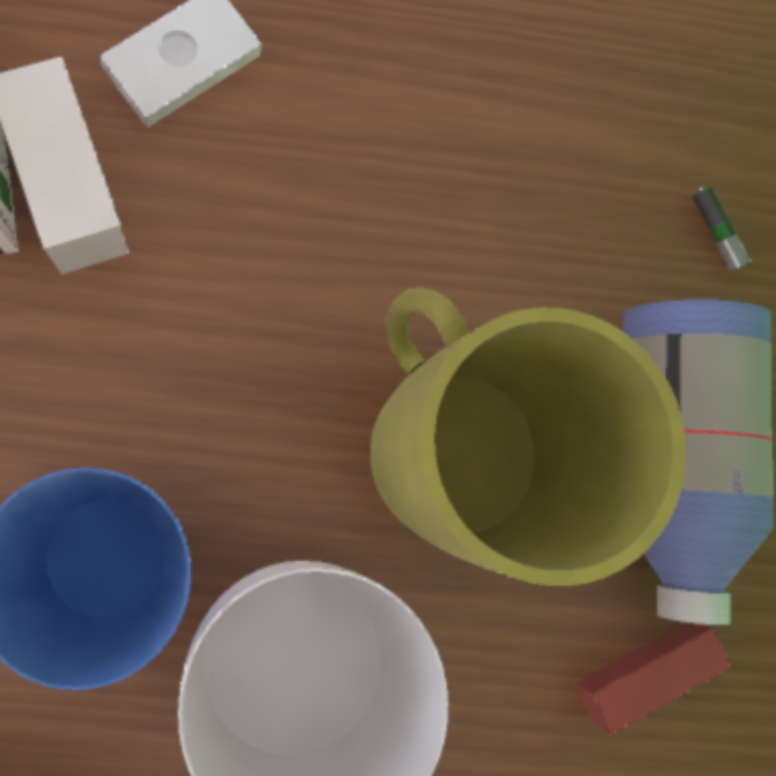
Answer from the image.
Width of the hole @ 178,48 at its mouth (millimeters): 19 mm
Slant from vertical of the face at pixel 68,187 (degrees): 90°
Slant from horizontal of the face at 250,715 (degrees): 0°
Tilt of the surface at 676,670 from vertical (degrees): 90°
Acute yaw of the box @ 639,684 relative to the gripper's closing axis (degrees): 25°
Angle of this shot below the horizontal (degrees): 77°
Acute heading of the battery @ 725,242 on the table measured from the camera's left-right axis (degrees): 64°
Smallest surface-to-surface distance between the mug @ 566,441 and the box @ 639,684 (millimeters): 77 mm
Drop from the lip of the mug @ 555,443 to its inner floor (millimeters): 118 mm
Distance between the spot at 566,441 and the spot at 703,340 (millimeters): 73 mm
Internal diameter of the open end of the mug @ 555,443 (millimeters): 86 mm
